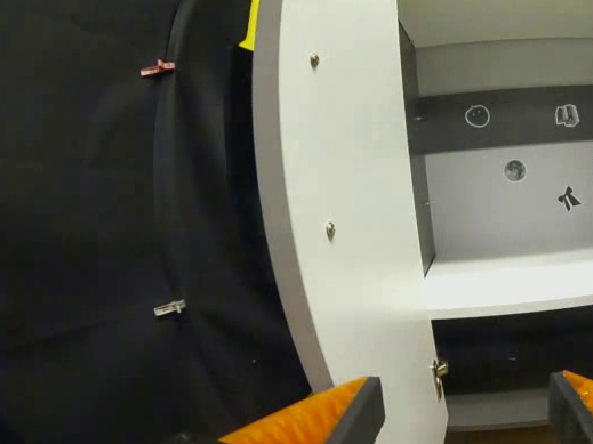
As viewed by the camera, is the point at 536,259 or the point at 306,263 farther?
the point at 536,259

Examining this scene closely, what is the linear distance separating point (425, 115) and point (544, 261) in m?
0.359

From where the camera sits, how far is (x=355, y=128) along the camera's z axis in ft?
0.773

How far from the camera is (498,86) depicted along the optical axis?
1.743 ft

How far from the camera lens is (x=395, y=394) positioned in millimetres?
242

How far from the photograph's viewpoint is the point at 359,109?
241 mm

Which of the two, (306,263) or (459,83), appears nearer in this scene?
(306,263)

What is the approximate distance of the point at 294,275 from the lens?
0.528 ft

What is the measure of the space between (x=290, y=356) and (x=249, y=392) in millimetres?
205

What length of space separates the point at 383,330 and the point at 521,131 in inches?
19.94

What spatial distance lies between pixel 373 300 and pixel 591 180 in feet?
1.751

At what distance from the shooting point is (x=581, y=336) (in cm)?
46.1

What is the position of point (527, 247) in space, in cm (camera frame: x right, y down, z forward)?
(39.5, 5.4, 53.9)

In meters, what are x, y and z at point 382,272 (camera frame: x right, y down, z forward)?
(0.061, 0.042, 0.258)

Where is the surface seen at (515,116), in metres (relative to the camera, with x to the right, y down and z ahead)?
(0.368, -0.215, 0.525)

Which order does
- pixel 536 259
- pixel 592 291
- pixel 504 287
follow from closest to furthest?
pixel 592 291, pixel 504 287, pixel 536 259

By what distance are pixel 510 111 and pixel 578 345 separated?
49.4 centimetres

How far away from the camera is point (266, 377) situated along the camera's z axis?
1.049 m

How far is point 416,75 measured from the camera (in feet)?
1.937

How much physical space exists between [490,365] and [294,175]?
522 mm

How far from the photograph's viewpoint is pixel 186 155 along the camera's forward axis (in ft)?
3.317

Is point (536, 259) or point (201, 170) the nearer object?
point (536, 259)

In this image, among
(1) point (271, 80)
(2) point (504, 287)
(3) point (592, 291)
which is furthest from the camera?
(2) point (504, 287)
